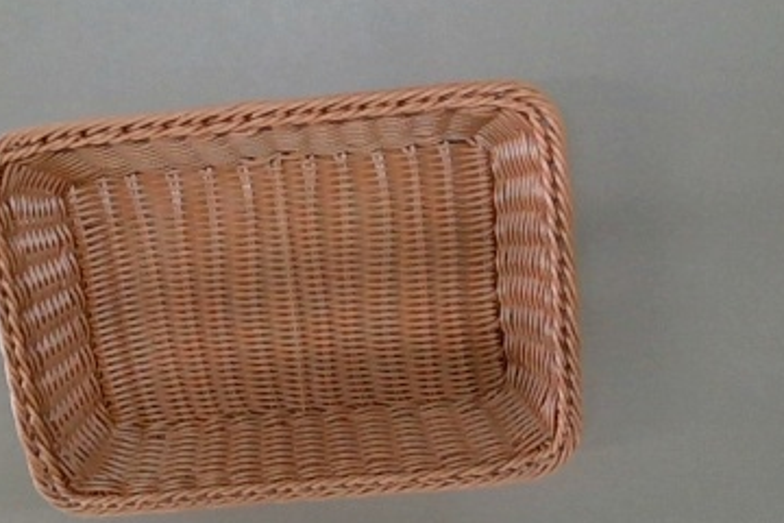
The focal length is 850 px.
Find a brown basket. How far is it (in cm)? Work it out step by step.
Pixel: (279, 112)
Edge pixels: (264, 102), (302, 497)
Apparent size = sqrt((302 - 264)^2 + (497 - 102)^2) = 397 px
Physical size ≈ 24.1 cm
Depth = focal length * physical size / apparent size = 850 * 24.1 / 397 = 51.6 cm
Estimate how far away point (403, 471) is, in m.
0.52
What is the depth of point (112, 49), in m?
0.53
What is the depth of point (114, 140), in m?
0.48
